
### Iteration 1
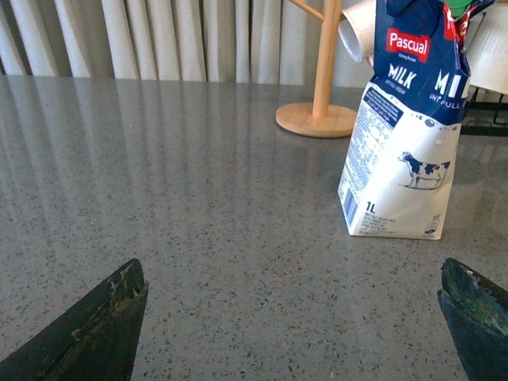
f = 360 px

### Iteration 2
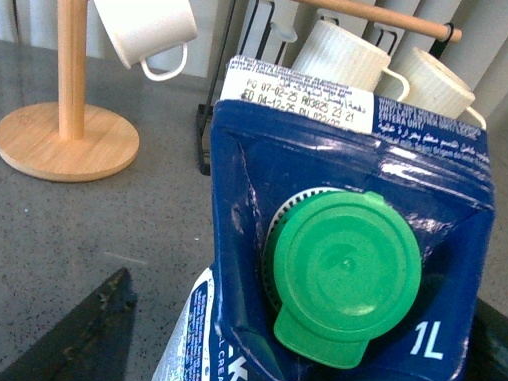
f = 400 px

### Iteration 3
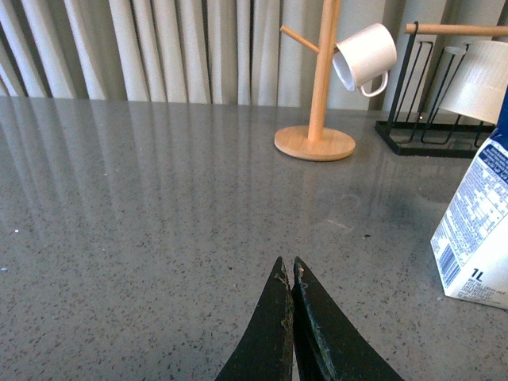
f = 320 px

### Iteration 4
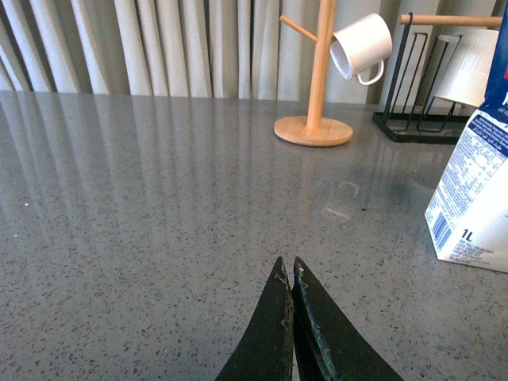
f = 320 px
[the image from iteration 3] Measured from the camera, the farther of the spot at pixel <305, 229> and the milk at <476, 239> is the spot at pixel <305, 229>.
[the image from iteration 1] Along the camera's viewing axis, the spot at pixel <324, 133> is 47.6 centimetres out.
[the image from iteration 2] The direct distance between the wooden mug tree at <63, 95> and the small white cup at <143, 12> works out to 10.8 centimetres.
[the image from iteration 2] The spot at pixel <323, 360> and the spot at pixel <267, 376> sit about 1.3 centimetres from each other.
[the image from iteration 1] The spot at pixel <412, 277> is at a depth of 25.4 centimetres.
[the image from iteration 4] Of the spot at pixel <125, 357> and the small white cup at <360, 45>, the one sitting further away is the small white cup at <360, 45>.
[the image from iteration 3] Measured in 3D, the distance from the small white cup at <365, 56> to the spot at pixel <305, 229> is 26.1 centimetres.
